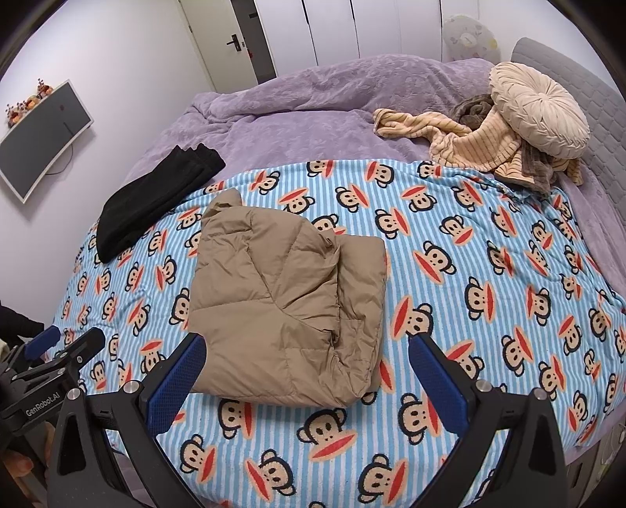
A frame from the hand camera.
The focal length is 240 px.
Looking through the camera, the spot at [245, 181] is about 23.1 in away.
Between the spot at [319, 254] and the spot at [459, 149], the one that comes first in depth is the spot at [319, 254].
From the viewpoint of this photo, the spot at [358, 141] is 25.0 in away.
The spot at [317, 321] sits 11.2 in from the camera.
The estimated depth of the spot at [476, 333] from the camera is 12.7 in.
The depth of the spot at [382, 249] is 13.3 in.
